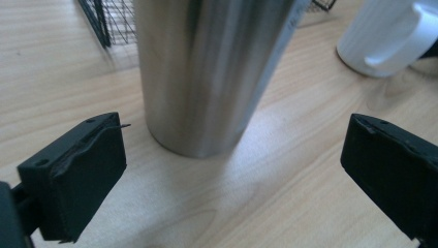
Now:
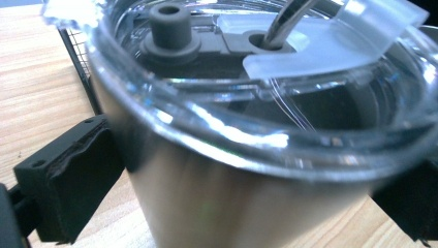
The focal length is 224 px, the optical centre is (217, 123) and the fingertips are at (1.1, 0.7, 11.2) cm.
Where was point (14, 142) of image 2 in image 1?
[14, 43]
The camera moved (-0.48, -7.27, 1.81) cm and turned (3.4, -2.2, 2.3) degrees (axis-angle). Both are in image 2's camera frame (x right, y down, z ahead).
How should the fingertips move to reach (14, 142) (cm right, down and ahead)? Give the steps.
Match in image 1: (14, 43)
Lens distortion: small
With the camera's turn undone = (14, 43) rotated by (-3.4, 2.2, -2.3) degrees = (30, 68)
Disparity in y = 68 - 142 = -74 px
Pixels from centre = 68 - 123 = -55 px
Depth = (focal length * move down - pixels from centre * move ahead) / disparity = (224 * (-7.27) - (-55) * 1.81) / (-74) = (-1628.48 - (-99.55)) / (-74) = -1528.93 / (-74) = 20.7 cm
Right of the camera: about -18.9 cm
Down from the camera: about 1.7 cm
Offset = (right, down, depth) - fingertips = (-18.9, 1.7, 20.7) - (1.1, 0.7, 11.2) = (-20.0, 1.0, 9.5) cm
Between the fingers? no
